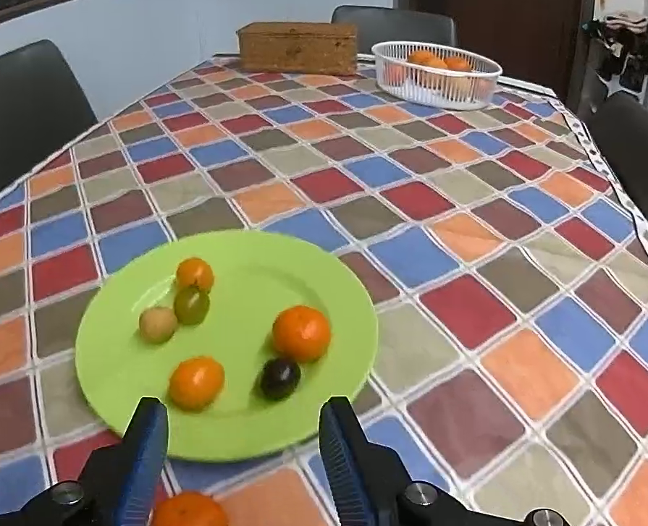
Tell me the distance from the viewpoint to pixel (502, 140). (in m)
0.66 m, roughly.
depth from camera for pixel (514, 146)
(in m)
0.64 m or so.
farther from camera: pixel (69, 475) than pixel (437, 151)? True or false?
false
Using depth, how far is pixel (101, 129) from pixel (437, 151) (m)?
Roughly 0.54 m.
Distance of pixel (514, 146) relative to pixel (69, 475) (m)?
Roughly 0.70 m.
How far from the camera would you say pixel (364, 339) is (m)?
Maybe 0.30 m.
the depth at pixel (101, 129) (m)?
Approximately 0.67 m.
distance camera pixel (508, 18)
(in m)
Roughly 1.91 m from the viewpoint.
